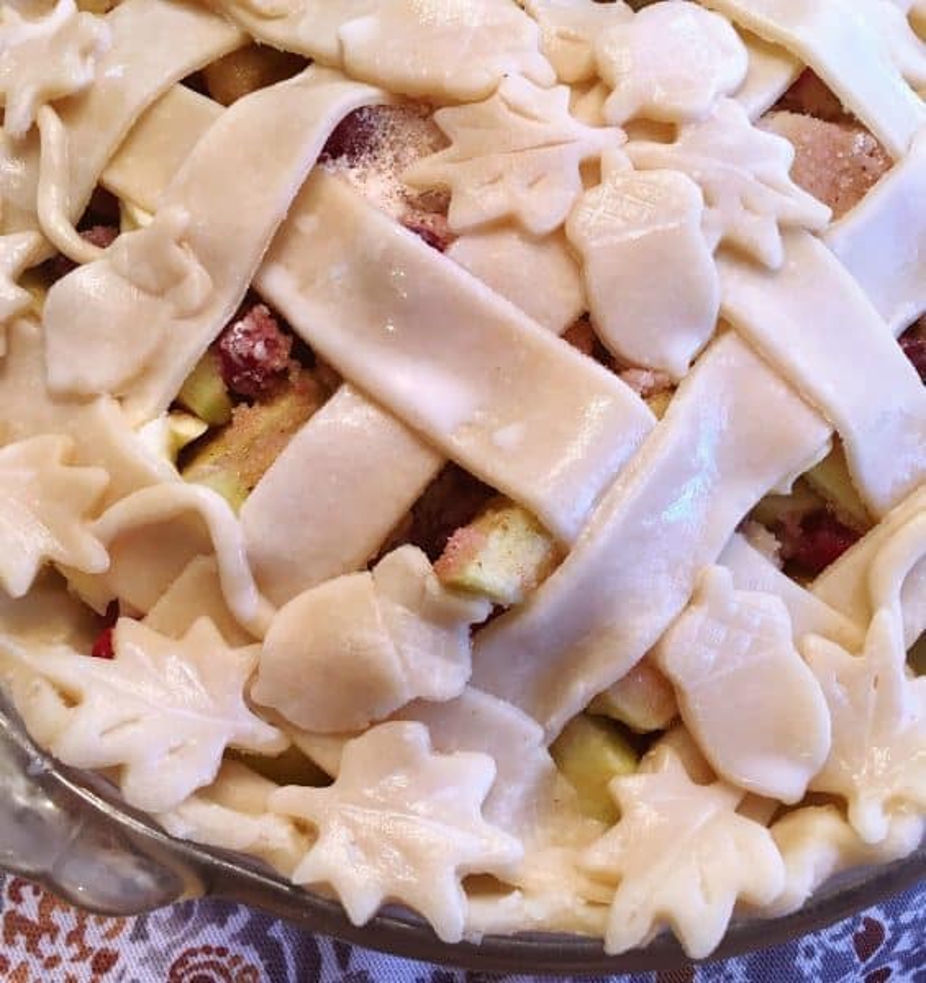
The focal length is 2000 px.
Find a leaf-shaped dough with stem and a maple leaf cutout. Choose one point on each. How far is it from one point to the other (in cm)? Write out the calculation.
Leaf-shaped dough with stem: pixel (402, 828), depth ≈ 41.5 cm
Maple leaf cutout: pixel (148, 710), depth ≈ 41.8 cm
Offset across the image ≈ 5.9 cm
Depth offset = 41.8 − 41.5 = 0.3 cm
Distance = √(offset across the image² + depth offset²) = √(5.9² + 0.3²) = 5.9 cm
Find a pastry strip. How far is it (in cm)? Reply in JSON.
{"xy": [649, 538], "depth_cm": 41.9}
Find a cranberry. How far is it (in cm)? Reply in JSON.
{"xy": [254, 353], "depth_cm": 42.9}
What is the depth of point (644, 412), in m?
0.416
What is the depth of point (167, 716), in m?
0.419
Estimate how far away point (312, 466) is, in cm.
41.9
